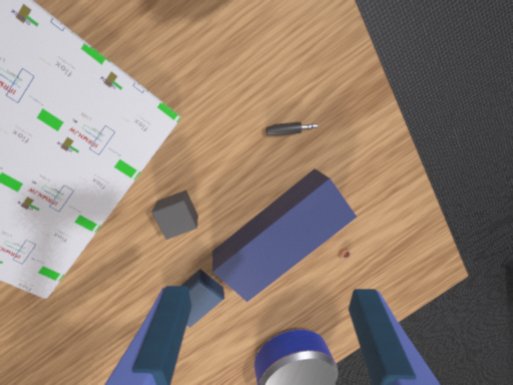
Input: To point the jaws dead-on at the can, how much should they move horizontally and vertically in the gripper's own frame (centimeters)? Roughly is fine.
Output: 3 right, 17 down
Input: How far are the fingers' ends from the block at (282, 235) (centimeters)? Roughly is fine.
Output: 10
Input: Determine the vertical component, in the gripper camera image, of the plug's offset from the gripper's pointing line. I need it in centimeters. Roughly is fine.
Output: 3 up
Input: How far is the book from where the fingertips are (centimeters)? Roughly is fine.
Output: 17
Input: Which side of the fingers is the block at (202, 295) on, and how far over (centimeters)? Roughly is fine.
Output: 5 left
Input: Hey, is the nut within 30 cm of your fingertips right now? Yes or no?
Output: yes
